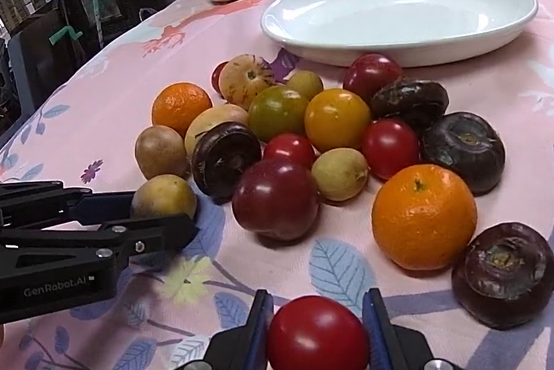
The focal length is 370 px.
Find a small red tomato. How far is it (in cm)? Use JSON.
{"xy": [317, 346], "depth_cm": 9.4}
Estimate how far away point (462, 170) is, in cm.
16.3
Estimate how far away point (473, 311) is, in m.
0.129
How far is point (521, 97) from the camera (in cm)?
21.1
